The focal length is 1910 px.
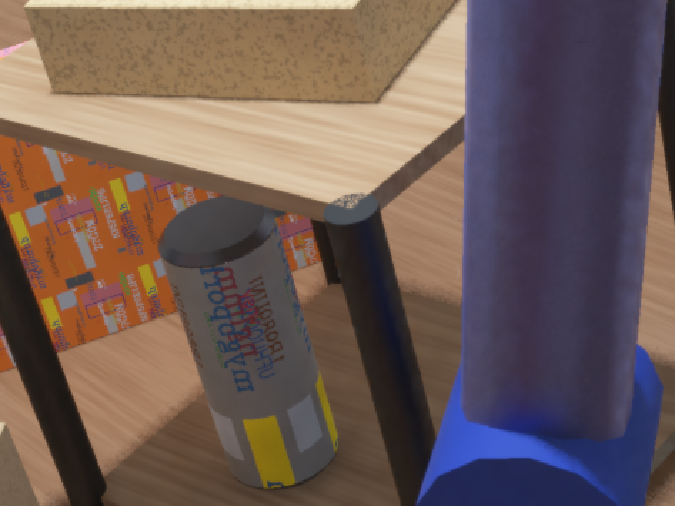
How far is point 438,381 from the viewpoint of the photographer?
924 mm

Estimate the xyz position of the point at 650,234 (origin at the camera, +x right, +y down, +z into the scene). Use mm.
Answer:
(164, -10, 1005)

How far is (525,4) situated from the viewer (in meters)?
0.52

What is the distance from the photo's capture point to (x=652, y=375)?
2.146ft

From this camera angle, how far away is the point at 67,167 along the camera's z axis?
98.5cm

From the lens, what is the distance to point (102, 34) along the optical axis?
2.457 feet

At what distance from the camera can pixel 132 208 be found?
3.303ft

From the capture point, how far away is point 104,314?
1.03 m

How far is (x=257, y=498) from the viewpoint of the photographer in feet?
2.88

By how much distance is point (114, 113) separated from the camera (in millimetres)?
752
